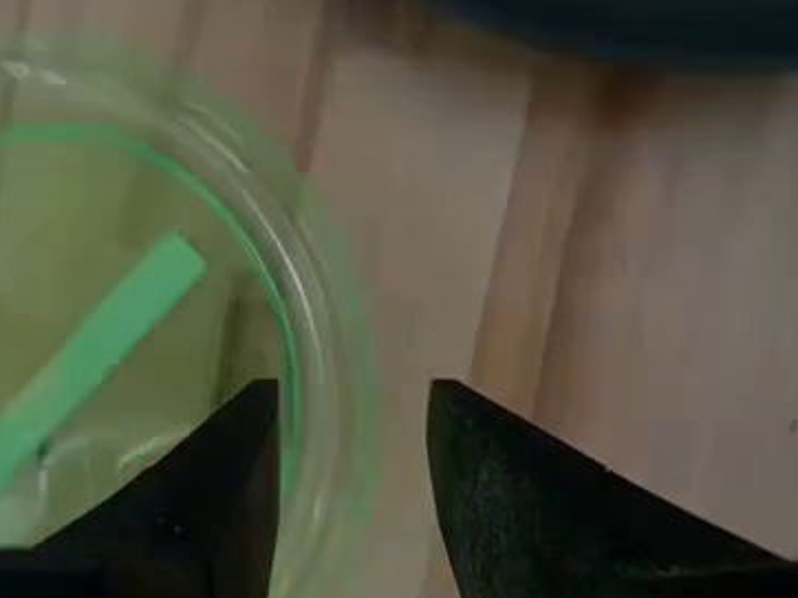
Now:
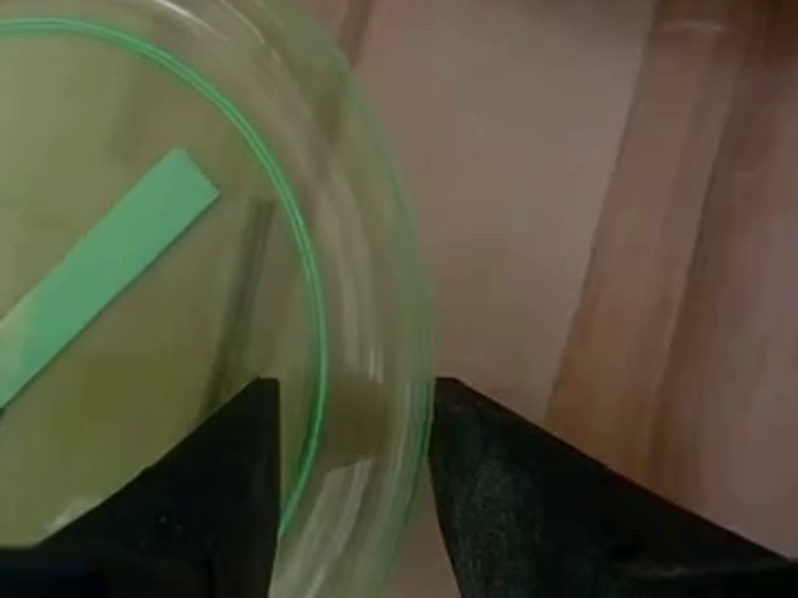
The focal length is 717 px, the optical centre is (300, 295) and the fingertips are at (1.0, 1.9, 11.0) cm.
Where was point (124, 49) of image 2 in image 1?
[125, 151]
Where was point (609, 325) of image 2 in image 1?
[499, 351]
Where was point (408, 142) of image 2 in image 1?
[350, 226]
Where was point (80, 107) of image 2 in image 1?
[91, 202]
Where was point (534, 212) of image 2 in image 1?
[443, 273]
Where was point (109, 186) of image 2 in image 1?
[118, 264]
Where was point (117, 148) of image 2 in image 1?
[122, 235]
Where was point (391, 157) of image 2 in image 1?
[337, 237]
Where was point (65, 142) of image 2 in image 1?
[80, 230]
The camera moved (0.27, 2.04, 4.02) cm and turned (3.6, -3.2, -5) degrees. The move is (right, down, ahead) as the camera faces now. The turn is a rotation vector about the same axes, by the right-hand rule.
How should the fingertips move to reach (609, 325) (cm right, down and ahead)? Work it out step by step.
Same point in image 1: (499, 351)
Lens distortion: small
Corrected for the turn = (499, 351) rotated by (-3.6, 3.2, 5) degrees = (537, 417)
Disparity in y = 417 - 325 = 92 px
Pixels from centre = 417 - 295 = 122 px
Depth = (focal length * move down - pixels from centre * move ahead) / disparity = (717 * 2.04 - 122 * 4.02) / 92 = (1462.68 - 490.44) / 92 = 972.24 / 92 = 10.6 cm
Right of the camera = (x - centre x) * depth / focal length = (609 - 300) * 10.6 / 717 = 4.6 cm
Down from the camera = (y - centre y) * depth / focal length = (325 - 295) * 10.6 / 717 = 0.4 cm
Offset = (right, down, depth) - fingertips = (4.6, 0.4, 10.6) - (1.0, 1.9, 11.0) = (3.6, -1.5, -0.4) cm
If I closed now, would that point be between the fingertips? maybe
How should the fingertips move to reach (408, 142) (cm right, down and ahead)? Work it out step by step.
Same point in image 1: (350, 226)
Lens distortion: small
Corrected for the turn = (350, 226) rotated by (-3.6, 3.2, 5) degrees = (394, 277)
Disparity in y = 277 - 142 = 135 px
Pixels from centre = 277 - 295 = -18 px
Depth = (focal length * move down - pixels from centre * move ahead) / disparity = (717 * 2.04 - (-18) * 4.02) / 135 = (1462.68 - (-72.36)) / 135 = 1535.04 / 135 = 11.4 cm
Right of the camera = (x - centre x) * depth / focal length = (408 - 300) * 11.4 / 717 = 1.7 cm
Down from the camera = (y - centre y) * depth / focal length = (142 - 295) * 11.4 / 717 = -2.4 cm
Offset = (right, down, depth) - fingertips = (1.7, -2.4, 11.4) - (1.0, 1.9, 11.0) = (0.7, -4.3, 0.4) cm
If I closed now, would that point be between the fingertips? no
